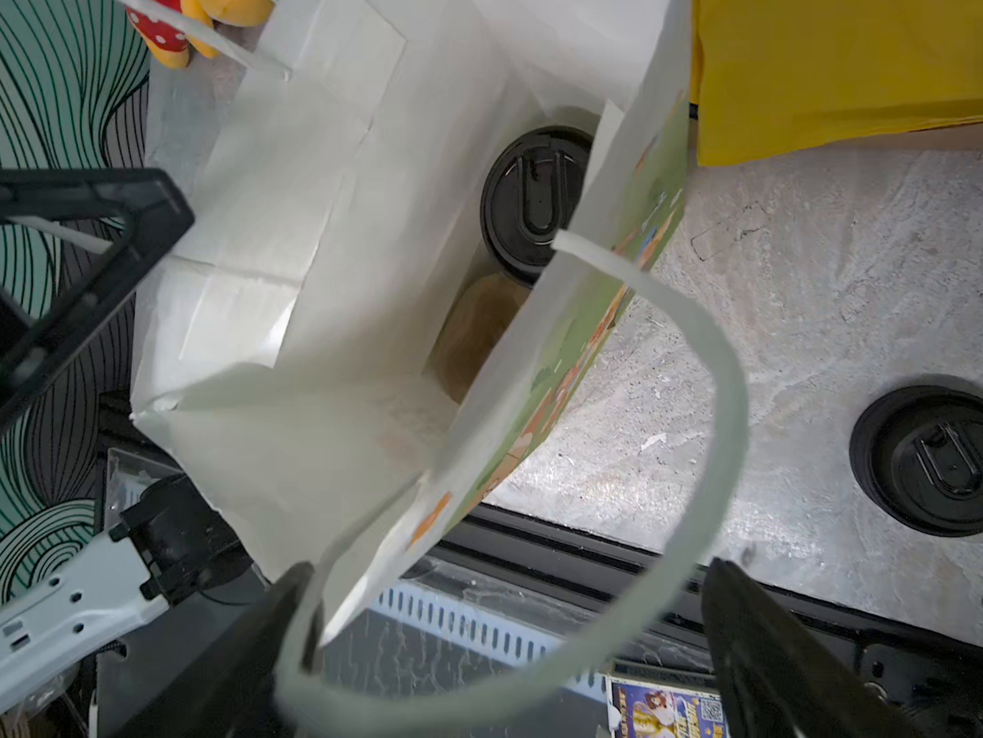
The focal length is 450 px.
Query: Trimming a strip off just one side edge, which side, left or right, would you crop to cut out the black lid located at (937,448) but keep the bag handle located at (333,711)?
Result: right
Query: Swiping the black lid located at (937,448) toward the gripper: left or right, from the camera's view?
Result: left
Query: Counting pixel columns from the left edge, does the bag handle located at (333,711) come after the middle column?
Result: no
